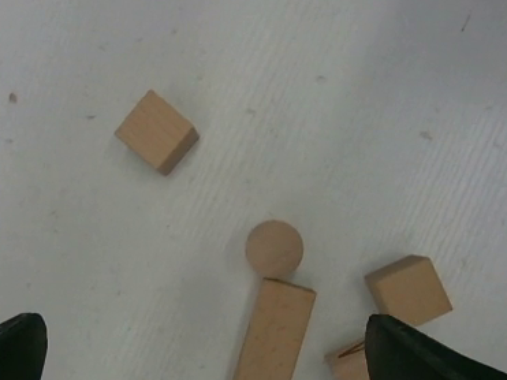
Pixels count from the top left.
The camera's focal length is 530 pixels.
Can you tell how far the brown wooden block near (282, 309) is from the camera? 29.3 centimeters.
Estimate how far the brown wooden block near (282, 309) sits to the left or right of the gripper tips. 3.8 centimeters to the right.
